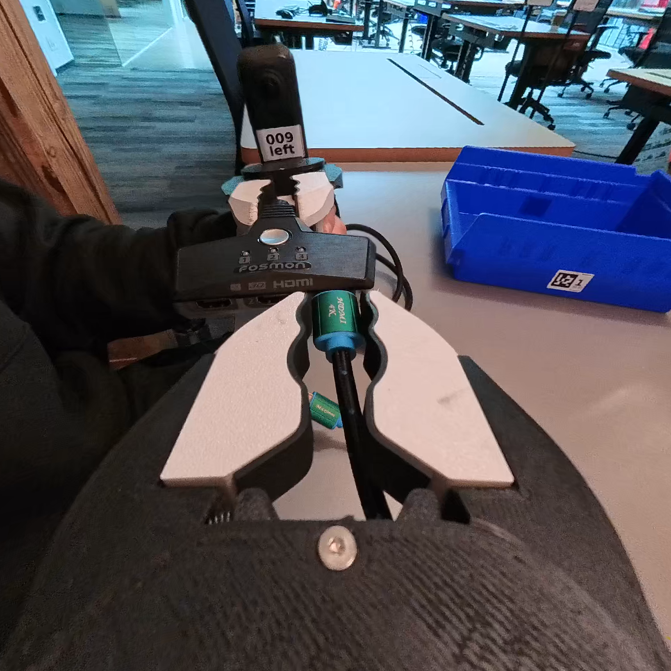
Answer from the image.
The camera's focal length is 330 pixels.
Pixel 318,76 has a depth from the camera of 43 inches.
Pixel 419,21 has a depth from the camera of 183 inches.
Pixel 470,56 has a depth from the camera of 128 inches.
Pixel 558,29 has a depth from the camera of 98 inches.
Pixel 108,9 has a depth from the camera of 154 inches.
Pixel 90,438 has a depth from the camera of 10 inches.
